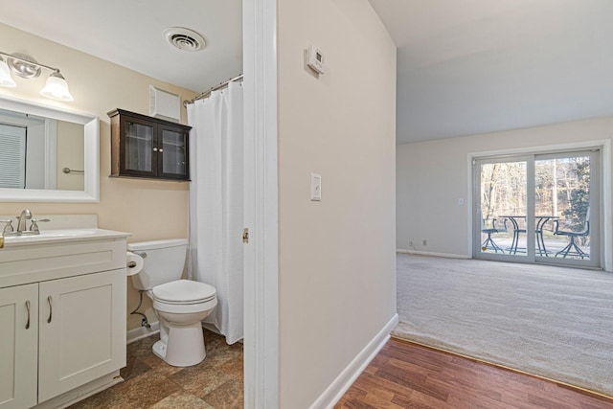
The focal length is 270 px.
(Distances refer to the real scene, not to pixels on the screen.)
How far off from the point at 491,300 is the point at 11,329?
366 cm

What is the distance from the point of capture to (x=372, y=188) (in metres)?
1.84

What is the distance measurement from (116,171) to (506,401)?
283 centimetres

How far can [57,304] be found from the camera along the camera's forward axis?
4.57 feet

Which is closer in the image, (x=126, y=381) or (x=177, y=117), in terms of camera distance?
(x=126, y=381)

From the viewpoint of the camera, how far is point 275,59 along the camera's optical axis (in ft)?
3.41

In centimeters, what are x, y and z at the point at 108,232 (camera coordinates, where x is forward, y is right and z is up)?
(169, -122, -17)

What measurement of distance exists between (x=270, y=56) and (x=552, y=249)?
5497 millimetres

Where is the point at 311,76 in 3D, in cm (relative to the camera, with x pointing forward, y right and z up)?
(123, 2, 58)

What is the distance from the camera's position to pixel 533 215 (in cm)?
452

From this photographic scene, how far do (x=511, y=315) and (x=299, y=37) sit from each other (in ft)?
9.27

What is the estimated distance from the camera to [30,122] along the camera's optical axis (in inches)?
70.6

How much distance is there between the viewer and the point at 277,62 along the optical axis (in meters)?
1.04

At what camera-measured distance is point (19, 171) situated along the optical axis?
68.4 inches

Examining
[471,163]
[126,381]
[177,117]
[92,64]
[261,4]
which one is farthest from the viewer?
[471,163]

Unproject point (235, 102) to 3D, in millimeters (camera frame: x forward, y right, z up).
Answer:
(2076, -541, 777)

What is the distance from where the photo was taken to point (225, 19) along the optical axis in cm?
165

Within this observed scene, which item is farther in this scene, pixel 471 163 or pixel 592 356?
pixel 471 163

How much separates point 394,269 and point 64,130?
8.67ft

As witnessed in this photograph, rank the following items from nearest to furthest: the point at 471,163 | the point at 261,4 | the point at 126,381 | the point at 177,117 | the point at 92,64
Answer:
the point at 261,4, the point at 126,381, the point at 92,64, the point at 177,117, the point at 471,163

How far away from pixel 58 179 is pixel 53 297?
94 cm

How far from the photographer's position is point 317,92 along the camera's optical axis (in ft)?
4.19

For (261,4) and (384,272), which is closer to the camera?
(261,4)
